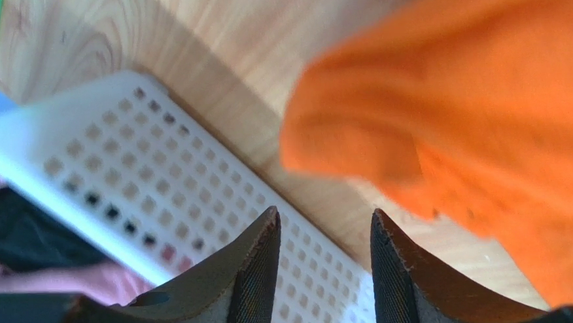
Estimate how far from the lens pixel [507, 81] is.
152 mm or so.
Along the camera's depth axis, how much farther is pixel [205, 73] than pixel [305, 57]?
Around 40 mm deeper.
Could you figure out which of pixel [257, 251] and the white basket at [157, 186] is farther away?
The farther one is the white basket at [157, 186].
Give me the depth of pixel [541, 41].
The camera is 139 mm from pixel [541, 41].
